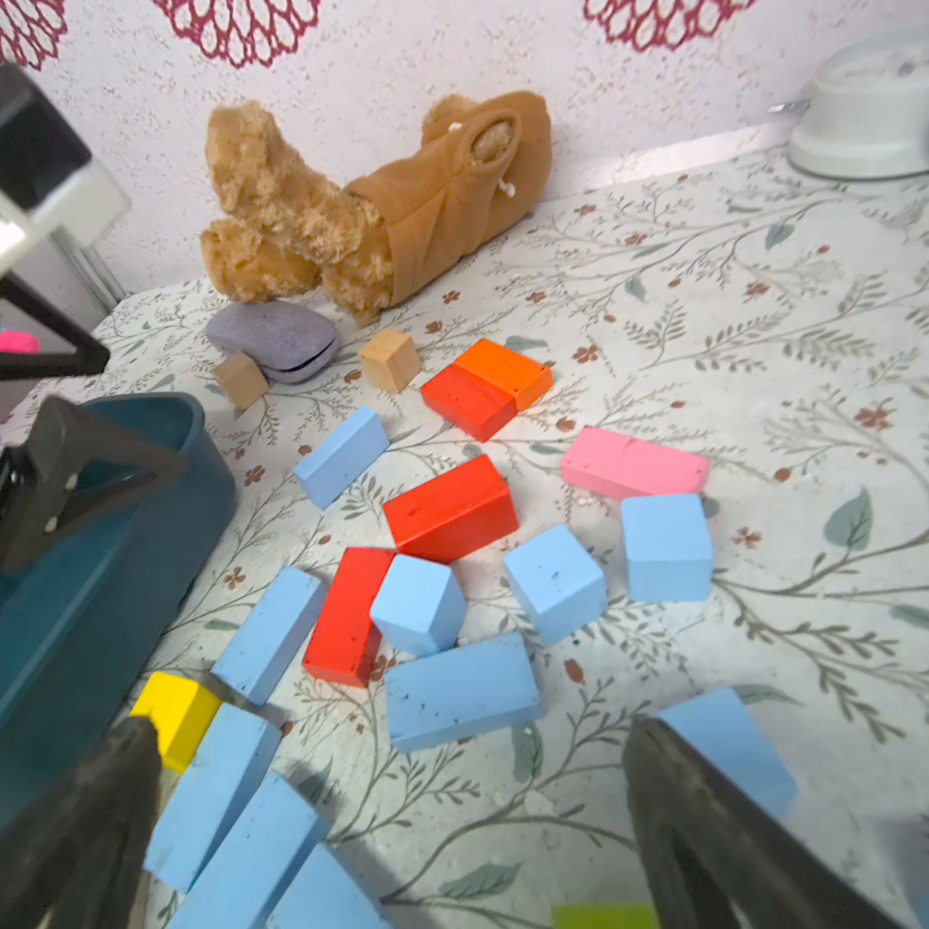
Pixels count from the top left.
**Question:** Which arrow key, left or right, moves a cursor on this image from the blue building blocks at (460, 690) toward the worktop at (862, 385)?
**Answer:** right

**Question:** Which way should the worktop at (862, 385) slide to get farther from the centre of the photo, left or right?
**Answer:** right

